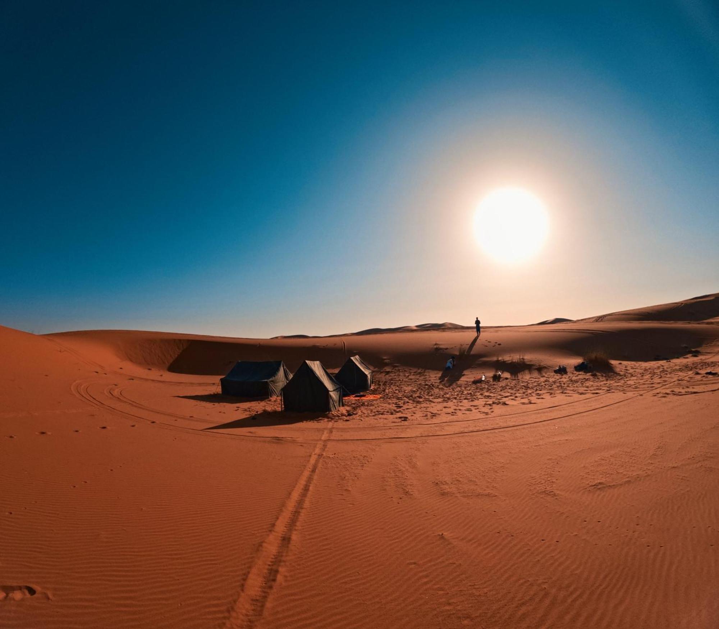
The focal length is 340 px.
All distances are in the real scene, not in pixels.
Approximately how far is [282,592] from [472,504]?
3.61 m

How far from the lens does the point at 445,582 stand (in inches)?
167

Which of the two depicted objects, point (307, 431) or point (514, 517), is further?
point (307, 431)

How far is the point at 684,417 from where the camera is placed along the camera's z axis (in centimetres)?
1035

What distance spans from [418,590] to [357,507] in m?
2.23

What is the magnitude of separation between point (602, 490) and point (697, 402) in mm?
9012

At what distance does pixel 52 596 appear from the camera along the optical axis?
12.8 feet

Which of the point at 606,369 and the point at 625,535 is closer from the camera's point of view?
the point at 625,535

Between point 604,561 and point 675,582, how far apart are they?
688 millimetres

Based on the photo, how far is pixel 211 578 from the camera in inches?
168

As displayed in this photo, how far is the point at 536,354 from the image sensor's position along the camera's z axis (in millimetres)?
25656

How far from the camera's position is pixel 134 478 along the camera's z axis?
24.0 feet

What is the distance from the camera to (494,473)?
7512 millimetres

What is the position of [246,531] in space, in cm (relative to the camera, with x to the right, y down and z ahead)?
(-177, 340, 538)

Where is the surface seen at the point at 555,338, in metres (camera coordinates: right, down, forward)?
(17.15, 2.14, 30.08)

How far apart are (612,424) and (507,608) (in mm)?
8870

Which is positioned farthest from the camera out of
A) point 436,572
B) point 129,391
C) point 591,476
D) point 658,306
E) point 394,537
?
point 658,306

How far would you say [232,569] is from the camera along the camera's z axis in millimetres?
4418

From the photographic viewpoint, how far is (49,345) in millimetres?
27500

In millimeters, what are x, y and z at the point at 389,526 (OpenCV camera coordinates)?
(493, 3445, 5578)

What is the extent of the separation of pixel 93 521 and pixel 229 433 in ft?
19.7

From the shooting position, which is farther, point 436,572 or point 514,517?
point 514,517

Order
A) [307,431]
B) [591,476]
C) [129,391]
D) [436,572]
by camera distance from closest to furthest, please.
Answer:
[436,572]
[591,476]
[307,431]
[129,391]
